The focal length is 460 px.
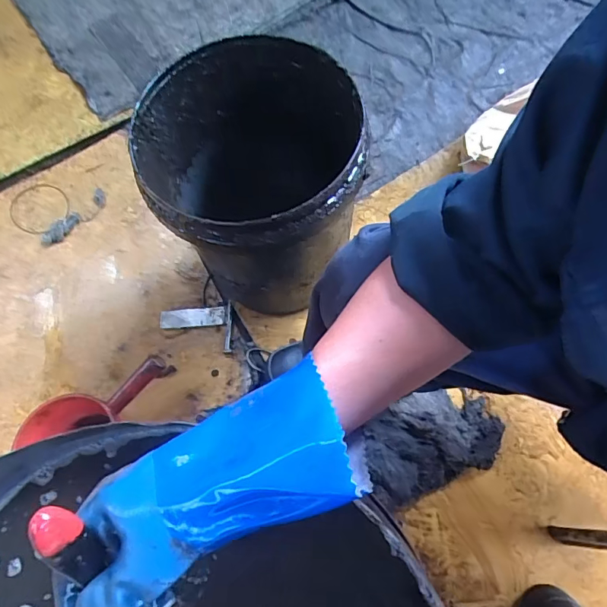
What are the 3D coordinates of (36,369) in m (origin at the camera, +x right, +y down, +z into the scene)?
(-0.482, 0.119, 0.822)

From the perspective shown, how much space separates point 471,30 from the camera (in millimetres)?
807

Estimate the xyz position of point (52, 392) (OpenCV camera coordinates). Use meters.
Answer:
(-0.445, 0.159, 0.810)

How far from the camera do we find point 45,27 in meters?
1.084

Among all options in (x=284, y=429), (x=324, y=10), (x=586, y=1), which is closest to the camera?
(x=284, y=429)

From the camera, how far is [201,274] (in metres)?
0.849

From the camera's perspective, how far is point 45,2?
1.113 metres

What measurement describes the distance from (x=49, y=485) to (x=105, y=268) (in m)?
0.492

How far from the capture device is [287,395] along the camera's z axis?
282 mm

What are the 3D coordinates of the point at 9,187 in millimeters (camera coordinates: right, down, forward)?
(-605, -239, 938)

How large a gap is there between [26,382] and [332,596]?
0.664m

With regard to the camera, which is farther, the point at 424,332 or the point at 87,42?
the point at 87,42

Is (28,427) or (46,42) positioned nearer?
(28,427)

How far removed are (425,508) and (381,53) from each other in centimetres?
81.2

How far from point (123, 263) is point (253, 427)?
0.701 m

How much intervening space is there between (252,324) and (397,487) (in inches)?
14.16

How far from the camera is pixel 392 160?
33.53 inches

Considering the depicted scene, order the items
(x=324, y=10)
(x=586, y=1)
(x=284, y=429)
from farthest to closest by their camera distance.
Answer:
(x=324, y=10), (x=586, y=1), (x=284, y=429)

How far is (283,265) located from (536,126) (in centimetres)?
44.4

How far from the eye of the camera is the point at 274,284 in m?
0.703

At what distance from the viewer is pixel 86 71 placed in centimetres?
101.1

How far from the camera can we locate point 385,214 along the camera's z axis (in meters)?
0.839

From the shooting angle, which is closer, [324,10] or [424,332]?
[424,332]
